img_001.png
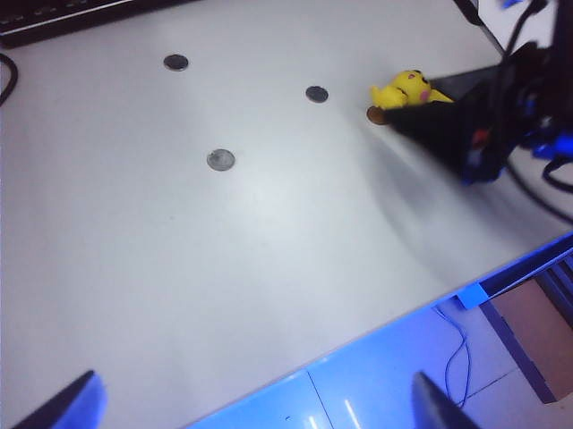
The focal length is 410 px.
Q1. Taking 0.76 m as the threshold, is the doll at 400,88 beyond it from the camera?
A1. no

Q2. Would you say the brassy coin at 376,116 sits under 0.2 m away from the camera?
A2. no

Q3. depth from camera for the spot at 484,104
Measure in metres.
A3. 0.237 m

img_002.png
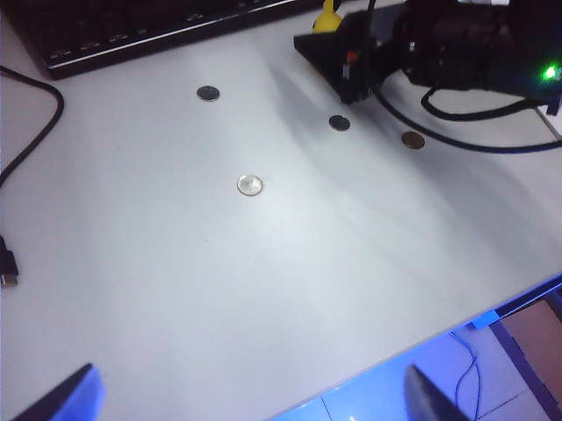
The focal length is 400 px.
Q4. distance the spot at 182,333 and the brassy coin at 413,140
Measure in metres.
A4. 0.242 m

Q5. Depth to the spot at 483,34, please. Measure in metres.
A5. 0.261 m

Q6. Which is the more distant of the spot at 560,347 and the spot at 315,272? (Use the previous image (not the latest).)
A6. the spot at 560,347

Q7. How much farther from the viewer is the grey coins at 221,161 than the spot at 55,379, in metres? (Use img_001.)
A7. 0.082 m

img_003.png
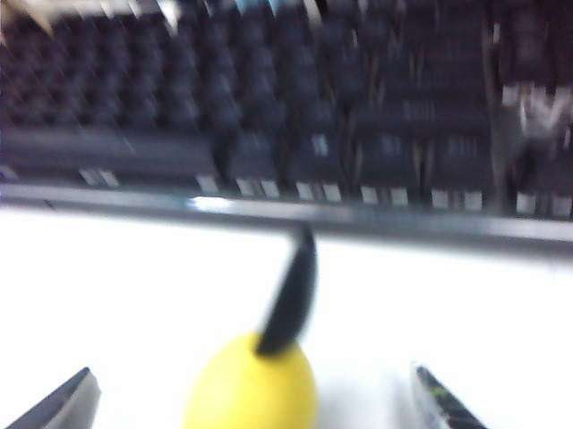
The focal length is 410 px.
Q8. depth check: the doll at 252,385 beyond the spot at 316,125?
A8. no

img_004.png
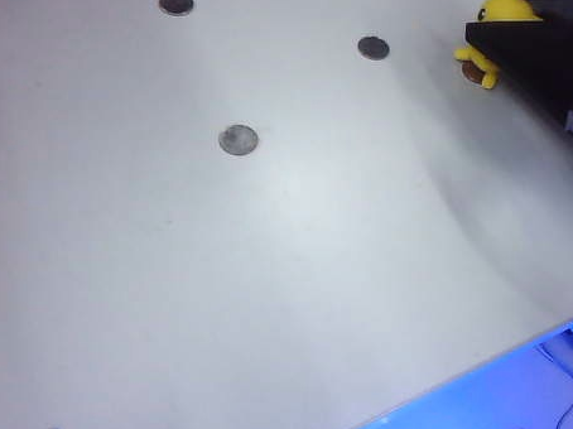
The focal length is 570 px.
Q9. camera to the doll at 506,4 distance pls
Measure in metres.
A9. 0.292 m

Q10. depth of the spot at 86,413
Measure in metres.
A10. 0.220 m

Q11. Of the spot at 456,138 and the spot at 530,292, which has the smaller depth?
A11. the spot at 530,292

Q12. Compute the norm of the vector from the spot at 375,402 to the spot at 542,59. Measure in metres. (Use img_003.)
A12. 0.136 m

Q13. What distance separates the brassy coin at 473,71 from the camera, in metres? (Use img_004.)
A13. 0.326 m

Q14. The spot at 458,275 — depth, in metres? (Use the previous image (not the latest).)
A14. 0.143 m

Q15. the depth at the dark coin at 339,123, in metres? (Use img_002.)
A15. 0.342 m

